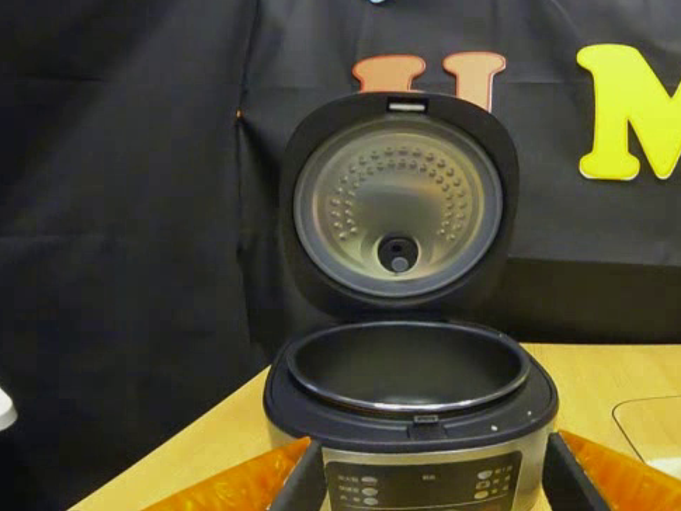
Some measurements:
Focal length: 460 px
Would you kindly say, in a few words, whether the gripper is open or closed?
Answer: The gripper is open.
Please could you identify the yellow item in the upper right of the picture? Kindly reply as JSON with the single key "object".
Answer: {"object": "yellow letter M"}
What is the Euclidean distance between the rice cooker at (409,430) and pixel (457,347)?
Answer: approx. 16.4cm
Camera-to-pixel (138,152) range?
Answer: approx. 80.5cm
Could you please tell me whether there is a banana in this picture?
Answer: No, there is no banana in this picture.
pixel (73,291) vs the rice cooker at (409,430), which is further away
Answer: pixel (73,291)
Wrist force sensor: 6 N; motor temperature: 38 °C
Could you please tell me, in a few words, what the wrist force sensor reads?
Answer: 6 N
